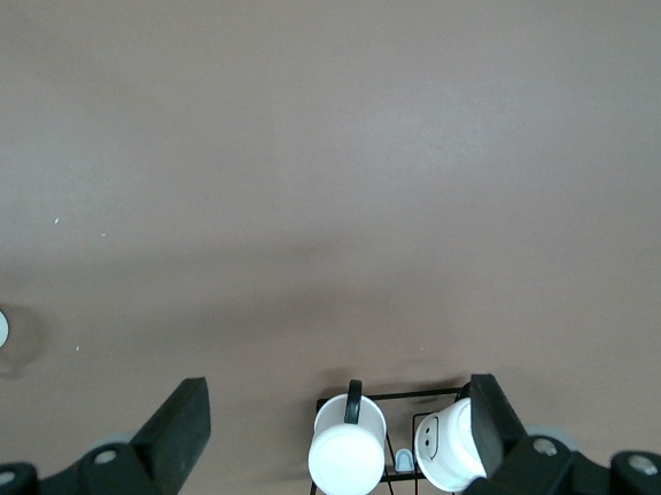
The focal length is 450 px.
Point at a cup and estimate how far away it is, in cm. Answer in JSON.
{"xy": [348, 444], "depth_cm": 47.5}
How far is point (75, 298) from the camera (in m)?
0.621
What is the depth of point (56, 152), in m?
0.599
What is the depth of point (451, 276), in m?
0.622
